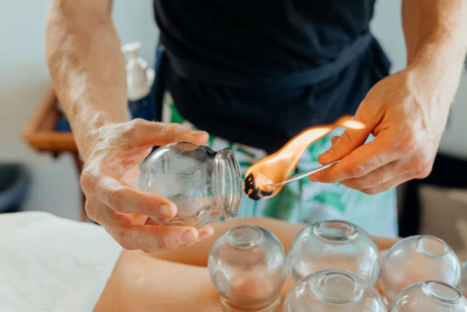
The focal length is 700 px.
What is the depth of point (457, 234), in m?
1.21
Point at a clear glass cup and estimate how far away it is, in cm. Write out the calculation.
Position in the image: (193, 182)
Edges: (140, 166), (239, 196)
Apparent size = √((239 − 140)² + (196 − 166)²) = 103 px
Actual size ≈ 8.3 cm
Depth = focal length × actual size / apparent size = 700 × 8.3 / 103 = 56.4 cm
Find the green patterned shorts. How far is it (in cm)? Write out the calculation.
Position in the image: (308, 192)
Edges: (162, 119), (397, 231)
Apparent size = √((397 − 162)² + (231 − 119)²) = 260 px
Actual size ≈ 29.3 cm
Depth = focal length × actual size / apparent size = 700 × 29.3 / 260 = 78.9 cm
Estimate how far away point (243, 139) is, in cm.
77.9
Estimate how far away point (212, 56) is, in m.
0.76
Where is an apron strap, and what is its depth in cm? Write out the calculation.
Position in the image: (270, 79)
Edges: (180, 75), (364, 50)
Apparent size = √((364 − 180)² + (75 − 50)²) = 186 px
Actual size ≈ 20.3 cm
Depth = focal length × actual size / apparent size = 700 × 20.3 / 186 = 76.4 cm
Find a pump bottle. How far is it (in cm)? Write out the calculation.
Position in the image: (139, 83)
Edges: (132, 43), (144, 118)
Apparent size = √((144 − 132)² + (118 − 43)²) = 76 px
Actual size ≈ 12.4 cm
Depth = focal length × actual size / apparent size = 700 × 12.4 / 76 = 114.2 cm
